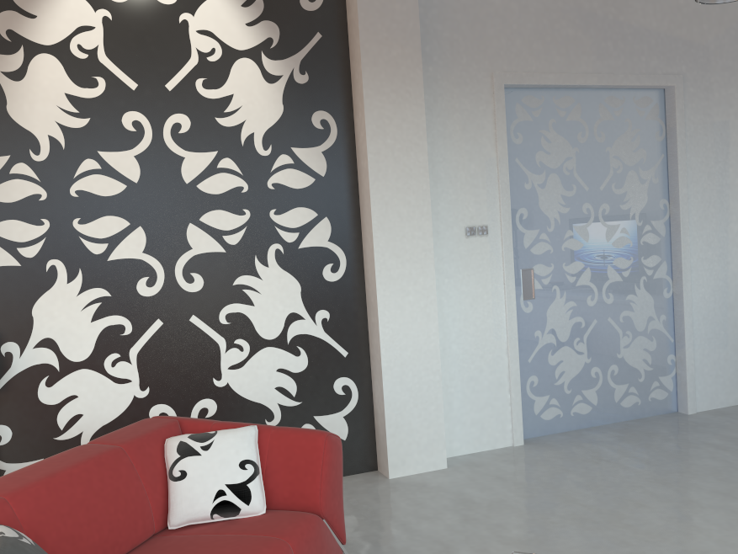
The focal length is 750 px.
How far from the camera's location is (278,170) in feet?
14.9

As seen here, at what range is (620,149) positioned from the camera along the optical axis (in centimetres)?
550

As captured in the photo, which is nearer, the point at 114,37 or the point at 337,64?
the point at 114,37

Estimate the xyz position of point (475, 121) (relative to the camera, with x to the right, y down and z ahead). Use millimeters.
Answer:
(708, -1036, 4986)

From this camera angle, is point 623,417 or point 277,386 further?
point 623,417

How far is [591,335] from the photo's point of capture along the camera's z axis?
17.9ft

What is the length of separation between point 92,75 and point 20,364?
1.64 meters

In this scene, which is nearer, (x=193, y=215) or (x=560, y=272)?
(x=193, y=215)

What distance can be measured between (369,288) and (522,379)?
1.39m

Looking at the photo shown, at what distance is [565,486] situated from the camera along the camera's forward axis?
4288 mm

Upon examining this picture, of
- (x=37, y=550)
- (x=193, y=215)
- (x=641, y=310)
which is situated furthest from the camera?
(x=641, y=310)

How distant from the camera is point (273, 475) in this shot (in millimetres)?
3199

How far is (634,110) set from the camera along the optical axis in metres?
5.53

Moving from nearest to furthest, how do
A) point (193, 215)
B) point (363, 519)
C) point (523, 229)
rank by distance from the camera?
point (363, 519) → point (193, 215) → point (523, 229)

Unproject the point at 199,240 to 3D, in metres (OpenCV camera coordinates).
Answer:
(-0.99, -0.21, 4.40)

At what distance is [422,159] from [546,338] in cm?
165

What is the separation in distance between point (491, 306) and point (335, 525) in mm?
2259

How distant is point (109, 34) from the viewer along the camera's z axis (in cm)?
420

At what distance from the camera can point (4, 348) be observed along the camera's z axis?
4.06m

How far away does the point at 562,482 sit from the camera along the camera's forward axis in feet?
14.3

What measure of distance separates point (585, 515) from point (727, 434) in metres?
1.84

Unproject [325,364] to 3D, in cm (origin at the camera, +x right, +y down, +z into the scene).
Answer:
(-27, 55, 468)

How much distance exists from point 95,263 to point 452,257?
2.22 meters
